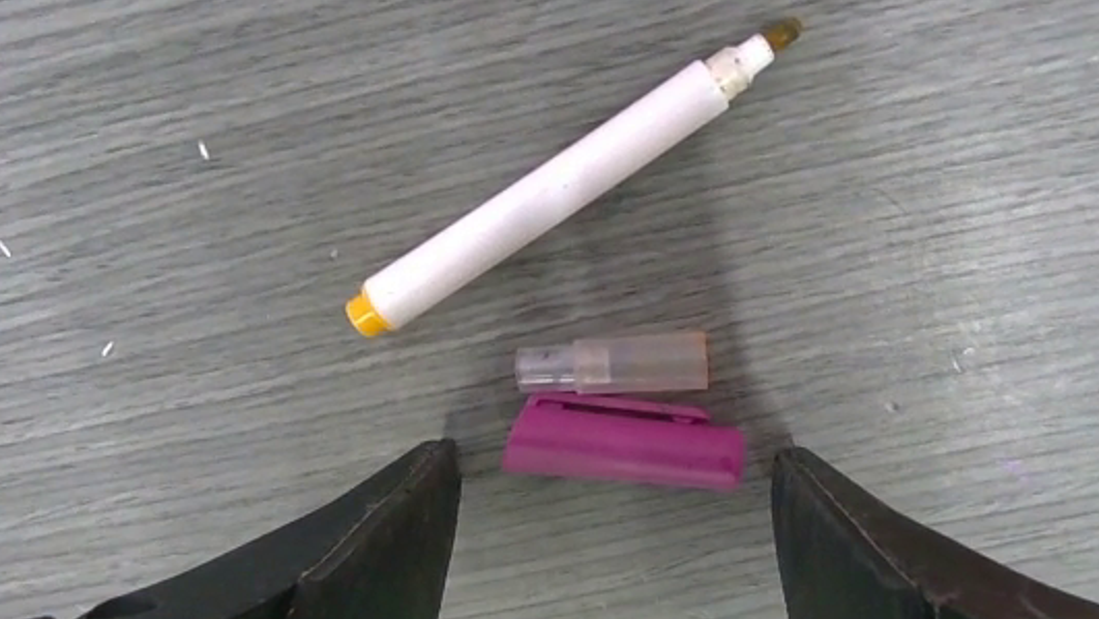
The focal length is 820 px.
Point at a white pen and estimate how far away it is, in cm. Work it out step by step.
Location: (698, 96)
Edge pixels: (353, 324), (799, 27)
Size in pixels = sqrt((799 - 353)^2 + (324 - 27)^2) = 536 px
True size: about 8.8 cm
Distance from the camera = focal length * true size / size in pixels = 820 * 8.8 / 536 = 13.5 cm
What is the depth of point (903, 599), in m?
0.081
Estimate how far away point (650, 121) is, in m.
0.129
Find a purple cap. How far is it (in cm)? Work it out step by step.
Location: (590, 437)
Edge pixels: (512, 430), (743, 451)
Size in pixels = sqrt((743 - 512)^2 + (451 - 430)^2) = 232 px
True size: about 4.0 cm
Distance from the camera = focal length * true size / size in pixels = 820 * 4.0 / 232 = 14.1 cm
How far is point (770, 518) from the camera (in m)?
0.153
